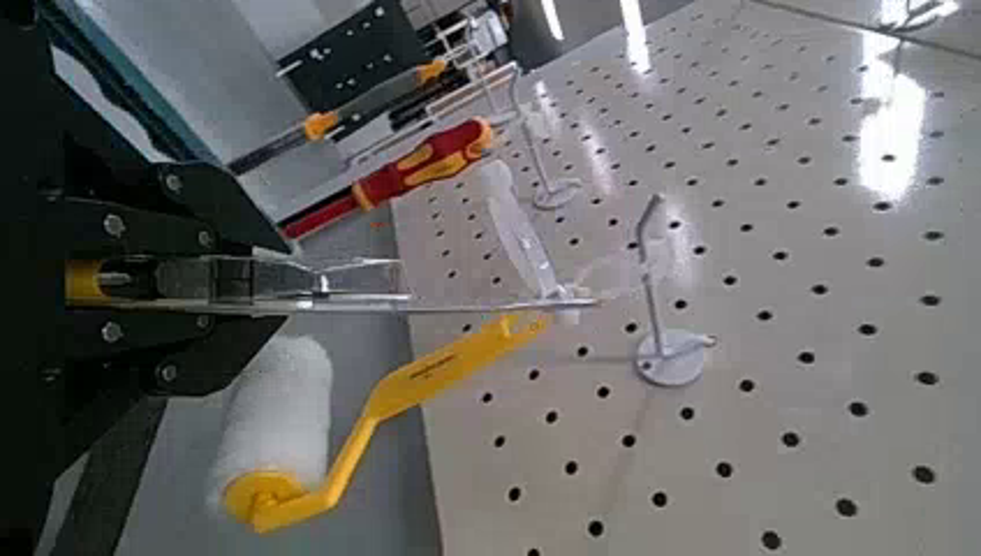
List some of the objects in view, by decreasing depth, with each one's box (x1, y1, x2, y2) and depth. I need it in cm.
- white pegboard hook: [509, 79, 583, 211]; 37.9 cm
- white pegboard hook: [636, 195, 715, 387]; 24.3 cm
- yellow paint roller: [213, 315, 548, 533]; 18.4 cm

